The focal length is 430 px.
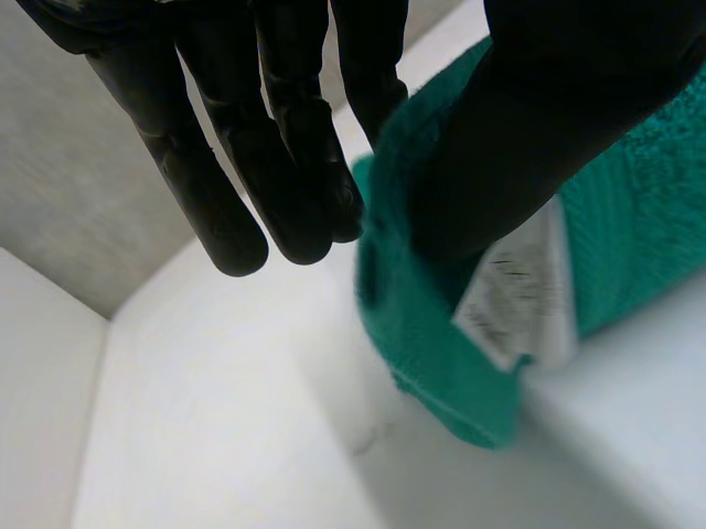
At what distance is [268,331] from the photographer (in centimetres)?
38.0

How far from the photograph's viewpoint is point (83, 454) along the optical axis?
17.27 inches

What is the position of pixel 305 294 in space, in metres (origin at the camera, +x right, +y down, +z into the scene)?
(-0.043, 0.024, 0.384)

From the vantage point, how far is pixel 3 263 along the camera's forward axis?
590 millimetres

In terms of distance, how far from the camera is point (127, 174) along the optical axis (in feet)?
2.151

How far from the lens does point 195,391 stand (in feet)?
1.272

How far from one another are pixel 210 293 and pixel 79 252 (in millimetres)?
296

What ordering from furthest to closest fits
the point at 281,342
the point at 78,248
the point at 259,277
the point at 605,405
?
the point at 78,248
the point at 259,277
the point at 281,342
the point at 605,405

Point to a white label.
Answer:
(520, 298)

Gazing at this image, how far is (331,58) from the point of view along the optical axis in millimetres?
710

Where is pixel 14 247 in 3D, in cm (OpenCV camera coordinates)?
(-49.9, -3.1, 63.2)

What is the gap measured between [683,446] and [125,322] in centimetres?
67.6

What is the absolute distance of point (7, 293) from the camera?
54.8 centimetres

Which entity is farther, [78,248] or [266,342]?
[78,248]

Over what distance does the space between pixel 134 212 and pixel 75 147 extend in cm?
11.8

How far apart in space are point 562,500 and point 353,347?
6.08 inches

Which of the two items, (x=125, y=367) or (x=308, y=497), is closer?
(x=308, y=497)

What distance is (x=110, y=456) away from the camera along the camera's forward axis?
405 millimetres
